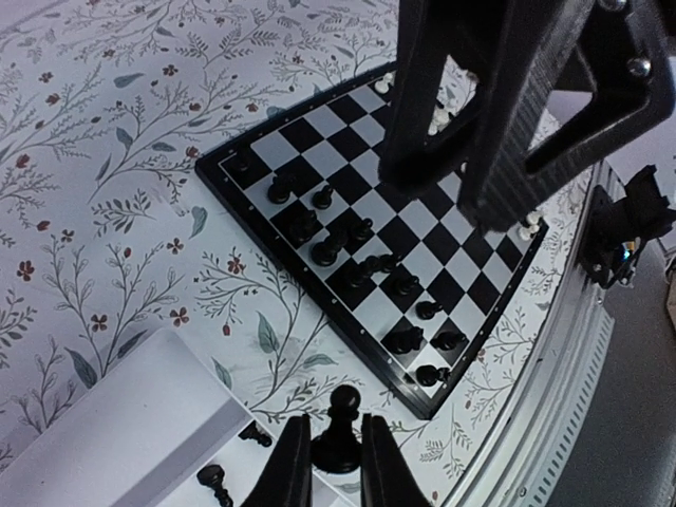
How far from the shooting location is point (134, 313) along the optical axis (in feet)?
0.76

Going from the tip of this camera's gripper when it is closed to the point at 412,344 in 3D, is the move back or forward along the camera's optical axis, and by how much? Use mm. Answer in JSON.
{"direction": "forward", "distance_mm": 158}

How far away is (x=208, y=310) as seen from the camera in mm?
250

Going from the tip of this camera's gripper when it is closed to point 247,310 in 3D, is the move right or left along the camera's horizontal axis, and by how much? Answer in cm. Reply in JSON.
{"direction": "left", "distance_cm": 6.5}

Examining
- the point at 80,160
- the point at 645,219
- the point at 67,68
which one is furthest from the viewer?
the point at 645,219

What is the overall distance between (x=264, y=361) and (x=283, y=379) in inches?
0.76

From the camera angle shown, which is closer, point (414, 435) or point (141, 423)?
point (141, 423)

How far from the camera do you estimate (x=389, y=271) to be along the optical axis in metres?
0.29

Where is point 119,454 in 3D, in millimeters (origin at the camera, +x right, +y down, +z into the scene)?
(-148, 142, 189)

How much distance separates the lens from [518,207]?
7.5 centimetres

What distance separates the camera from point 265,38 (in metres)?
0.37

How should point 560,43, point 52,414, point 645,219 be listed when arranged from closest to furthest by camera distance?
1. point 560,43
2. point 52,414
3. point 645,219

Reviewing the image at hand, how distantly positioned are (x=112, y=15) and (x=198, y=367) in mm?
412

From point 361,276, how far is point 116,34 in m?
0.38

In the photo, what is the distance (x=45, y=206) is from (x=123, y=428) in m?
0.19

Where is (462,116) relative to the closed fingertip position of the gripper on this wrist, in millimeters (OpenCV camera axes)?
(43, -97, 19)

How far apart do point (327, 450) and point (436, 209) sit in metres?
0.28

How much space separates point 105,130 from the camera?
0.879 ft

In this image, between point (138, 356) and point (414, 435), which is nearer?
point (138, 356)

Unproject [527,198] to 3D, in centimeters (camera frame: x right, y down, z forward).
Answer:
(4.4, -1.2, 7.4)

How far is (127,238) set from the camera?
0.25 metres

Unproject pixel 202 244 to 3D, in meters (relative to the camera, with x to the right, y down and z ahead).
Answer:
(-0.103, -0.003, 0.265)

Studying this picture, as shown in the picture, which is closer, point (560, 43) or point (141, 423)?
point (560, 43)

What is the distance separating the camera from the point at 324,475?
0.23 metres

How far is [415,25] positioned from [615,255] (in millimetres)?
535

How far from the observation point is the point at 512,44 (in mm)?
60

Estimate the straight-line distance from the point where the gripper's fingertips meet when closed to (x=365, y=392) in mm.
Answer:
184
